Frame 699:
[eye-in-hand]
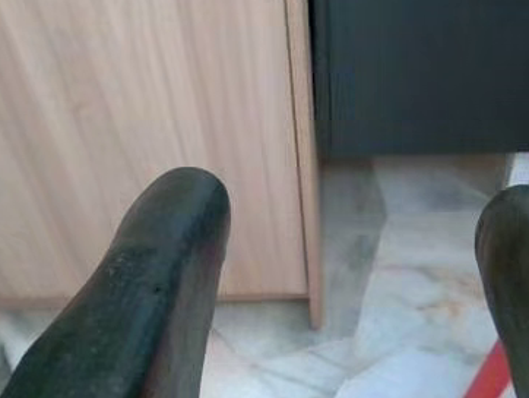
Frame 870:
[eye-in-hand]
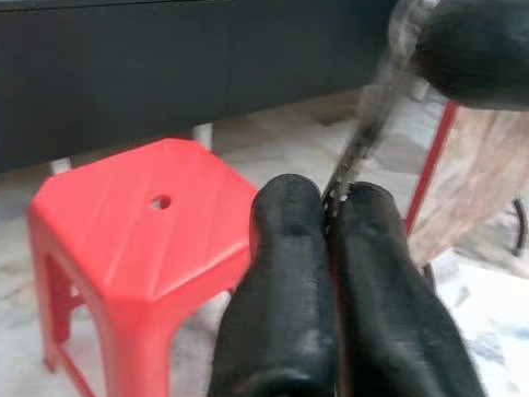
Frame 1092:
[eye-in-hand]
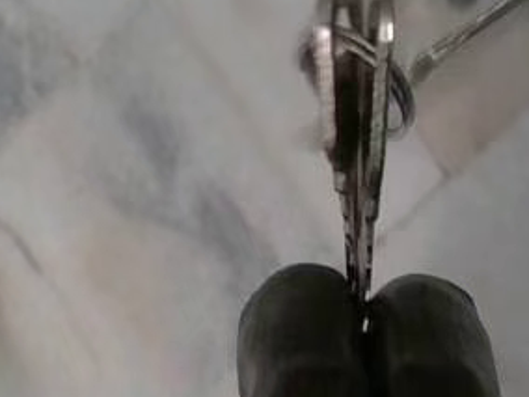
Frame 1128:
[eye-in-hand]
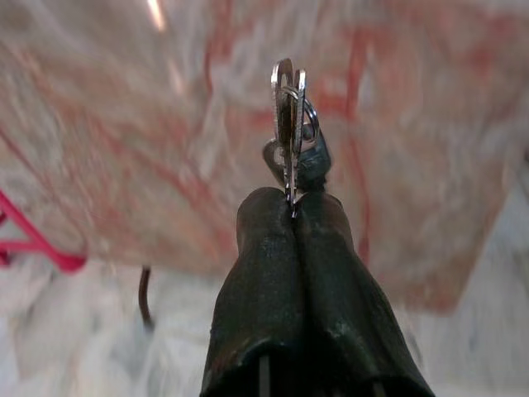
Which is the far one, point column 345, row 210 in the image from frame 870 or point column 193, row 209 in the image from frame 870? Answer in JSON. {"answer": "point column 193, row 209 in the image from frame 870"}
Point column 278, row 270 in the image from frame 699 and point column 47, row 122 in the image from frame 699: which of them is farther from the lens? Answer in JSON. {"answer": "point column 278, row 270 in the image from frame 699"}
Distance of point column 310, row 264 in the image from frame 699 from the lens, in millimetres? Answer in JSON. {"answer_mm": 868}
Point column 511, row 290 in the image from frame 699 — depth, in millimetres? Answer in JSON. {"answer_mm": 91}
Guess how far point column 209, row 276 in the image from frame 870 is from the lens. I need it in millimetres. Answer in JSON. {"answer_mm": 559}
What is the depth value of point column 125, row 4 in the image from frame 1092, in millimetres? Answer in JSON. {"answer_mm": 699}
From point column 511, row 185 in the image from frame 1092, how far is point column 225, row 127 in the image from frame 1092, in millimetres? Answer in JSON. {"answer_mm": 254}
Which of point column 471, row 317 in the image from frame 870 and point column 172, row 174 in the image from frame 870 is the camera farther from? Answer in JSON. {"answer": "point column 471, row 317 in the image from frame 870"}
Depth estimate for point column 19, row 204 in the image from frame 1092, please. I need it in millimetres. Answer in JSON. {"answer_mm": 672}
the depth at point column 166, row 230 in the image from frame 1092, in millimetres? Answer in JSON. {"answer_mm": 662}
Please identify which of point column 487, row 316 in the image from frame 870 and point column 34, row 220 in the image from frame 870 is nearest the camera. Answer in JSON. {"answer": "point column 34, row 220 in the image from frame 870"}
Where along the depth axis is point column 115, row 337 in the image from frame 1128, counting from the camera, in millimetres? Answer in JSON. {"answer_mm": 908}
